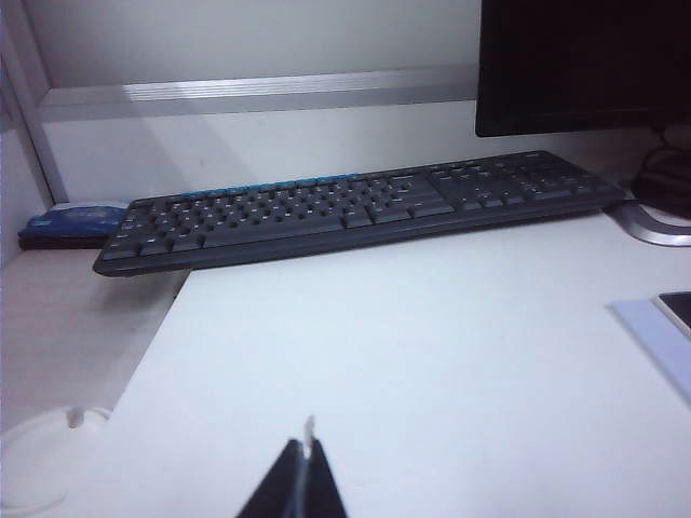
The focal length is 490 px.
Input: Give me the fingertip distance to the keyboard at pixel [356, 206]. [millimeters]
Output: The keyboard at pixel [356, 206] is 343 mm away.
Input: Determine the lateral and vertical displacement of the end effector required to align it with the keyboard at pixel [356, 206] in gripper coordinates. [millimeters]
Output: Move the gripper 8 mm to the right and 87 mm down.
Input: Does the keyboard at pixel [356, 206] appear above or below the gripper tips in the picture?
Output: In the picture, the keyboard at pixel [356, 206] is above the gripper tips.
